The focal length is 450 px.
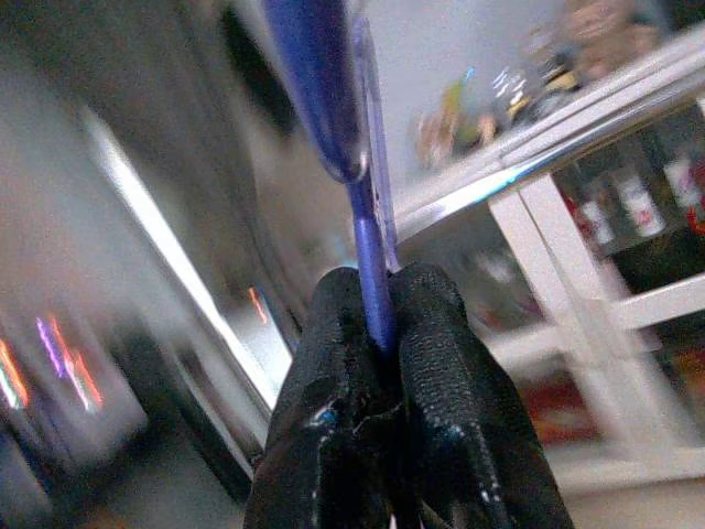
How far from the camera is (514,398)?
0.202 ft

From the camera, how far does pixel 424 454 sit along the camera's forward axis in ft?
0.185

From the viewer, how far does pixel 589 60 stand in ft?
2.765

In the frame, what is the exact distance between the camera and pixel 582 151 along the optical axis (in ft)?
2.564

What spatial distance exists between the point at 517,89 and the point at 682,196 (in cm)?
43.0

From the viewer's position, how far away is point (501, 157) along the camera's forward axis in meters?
0.826

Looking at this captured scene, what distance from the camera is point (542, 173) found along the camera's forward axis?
0.809 m

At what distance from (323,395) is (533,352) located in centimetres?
99.0

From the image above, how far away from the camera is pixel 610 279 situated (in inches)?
33.95

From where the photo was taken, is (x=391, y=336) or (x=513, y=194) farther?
(x=513, y=194)

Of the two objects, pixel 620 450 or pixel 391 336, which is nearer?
pixel 391 336

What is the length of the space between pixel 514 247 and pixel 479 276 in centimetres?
10.0

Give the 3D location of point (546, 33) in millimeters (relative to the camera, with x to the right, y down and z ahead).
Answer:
(411, -480, 940)

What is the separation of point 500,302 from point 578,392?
25.7 cm

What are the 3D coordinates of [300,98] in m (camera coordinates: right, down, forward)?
(-0.007, -0.022, 0.060)

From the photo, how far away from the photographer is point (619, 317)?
0.866 meters

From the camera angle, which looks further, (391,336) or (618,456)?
(618,456)

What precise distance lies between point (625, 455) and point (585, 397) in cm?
15.9

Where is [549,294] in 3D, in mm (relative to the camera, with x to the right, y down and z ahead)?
(390, 69, 885)

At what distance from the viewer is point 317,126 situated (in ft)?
0.204

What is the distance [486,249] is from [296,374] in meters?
0.884
